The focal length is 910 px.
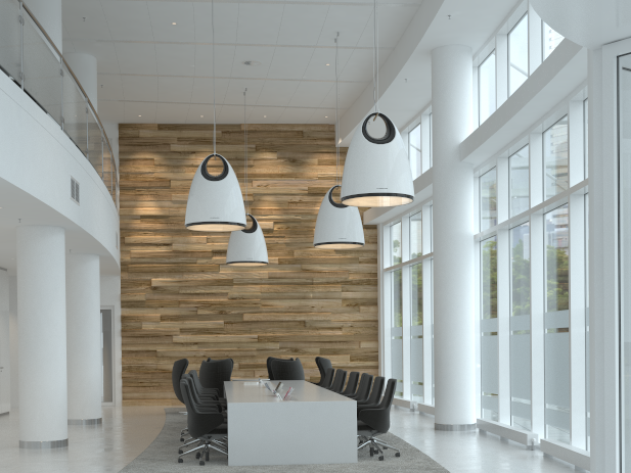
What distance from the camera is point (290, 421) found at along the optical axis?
33.8 feet

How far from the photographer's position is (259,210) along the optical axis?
21904 mm

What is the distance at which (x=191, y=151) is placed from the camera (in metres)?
22.0

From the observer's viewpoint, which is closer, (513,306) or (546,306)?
(546,306)

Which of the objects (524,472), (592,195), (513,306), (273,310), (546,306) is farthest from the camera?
(273,310)

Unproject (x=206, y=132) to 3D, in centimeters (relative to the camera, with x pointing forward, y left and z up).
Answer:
(2206, 261, 245)

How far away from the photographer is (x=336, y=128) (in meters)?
22.1

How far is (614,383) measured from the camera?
522 centimetres

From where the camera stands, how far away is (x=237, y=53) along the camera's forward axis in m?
17.0

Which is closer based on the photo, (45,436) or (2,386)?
(45,436)

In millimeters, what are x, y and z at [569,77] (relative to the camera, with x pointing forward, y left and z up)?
(10238, -2763, 1716)

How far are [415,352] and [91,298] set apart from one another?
7.13 meters

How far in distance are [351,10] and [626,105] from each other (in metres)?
10.1

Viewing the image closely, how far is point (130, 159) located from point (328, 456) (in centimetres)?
1318

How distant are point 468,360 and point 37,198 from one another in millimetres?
7285

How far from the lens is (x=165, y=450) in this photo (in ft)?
38.8

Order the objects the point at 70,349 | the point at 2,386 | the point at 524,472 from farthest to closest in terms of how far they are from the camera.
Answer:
the point at 2,386 > the point at 70,349 > the point at 524,472

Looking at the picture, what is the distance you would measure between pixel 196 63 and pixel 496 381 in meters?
8.18

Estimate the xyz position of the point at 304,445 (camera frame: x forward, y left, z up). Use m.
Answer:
(10.28, 0.13, -2.41)

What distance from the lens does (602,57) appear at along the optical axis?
5487mm

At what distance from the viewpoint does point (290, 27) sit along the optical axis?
15.7 m

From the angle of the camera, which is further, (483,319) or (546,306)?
(483,319)

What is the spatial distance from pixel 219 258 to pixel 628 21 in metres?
17.1
